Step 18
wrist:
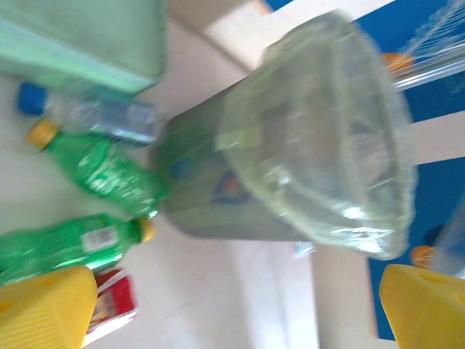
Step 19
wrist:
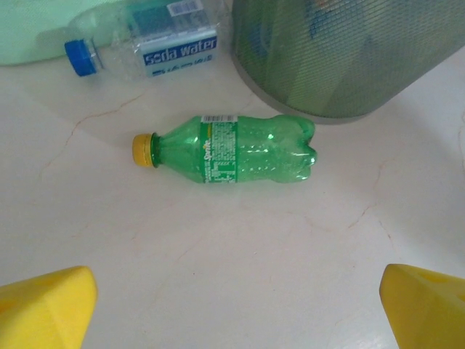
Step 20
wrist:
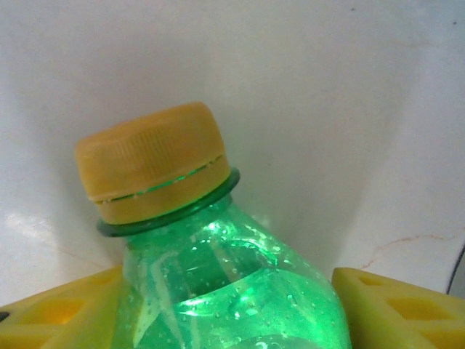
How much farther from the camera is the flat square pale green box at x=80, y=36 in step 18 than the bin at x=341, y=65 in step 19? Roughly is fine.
5 centimeters.
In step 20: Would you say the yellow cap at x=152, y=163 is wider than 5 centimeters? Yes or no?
No.
